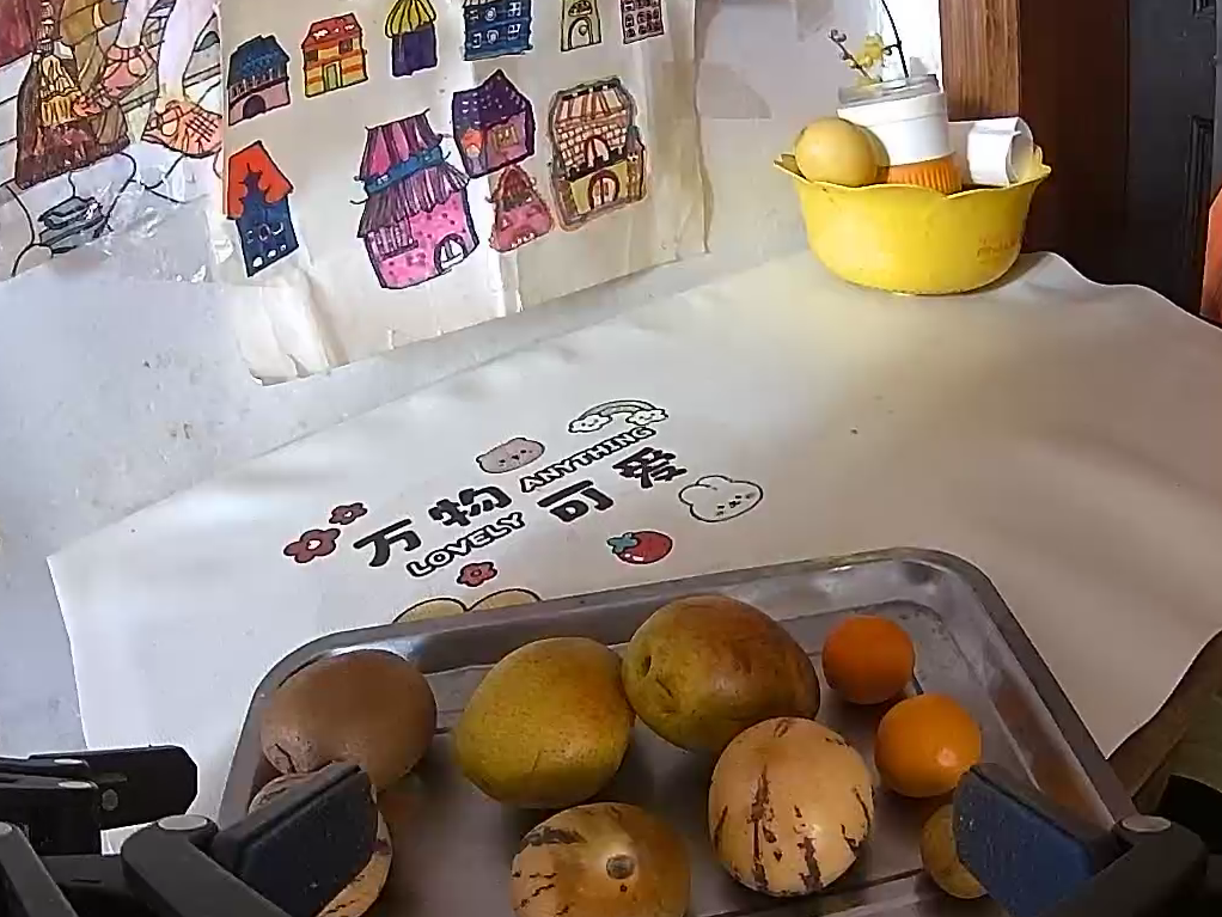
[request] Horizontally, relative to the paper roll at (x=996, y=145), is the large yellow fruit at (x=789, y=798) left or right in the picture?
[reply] Left
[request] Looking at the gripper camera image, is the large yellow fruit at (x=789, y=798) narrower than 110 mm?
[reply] Yes
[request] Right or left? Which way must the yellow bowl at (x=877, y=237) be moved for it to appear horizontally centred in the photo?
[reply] Left
